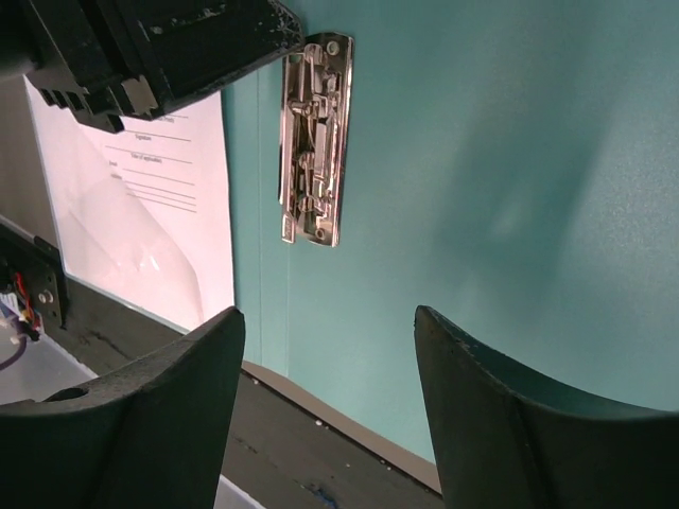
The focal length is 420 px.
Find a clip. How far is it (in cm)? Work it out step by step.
Location: (312, 143)
Opposite edges: (311, 241), (319, 33)
Size in pixels = √((319 - 311)² + (241 - 33)²) = 208 px
Actual size ≈ 10.3 cm
Distance = focal length · actual size / size in pixels = 420 · 10.3 / 208 = 20.8 cm
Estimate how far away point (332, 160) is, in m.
0.208
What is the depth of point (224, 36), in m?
0.158
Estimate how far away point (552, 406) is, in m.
0.066
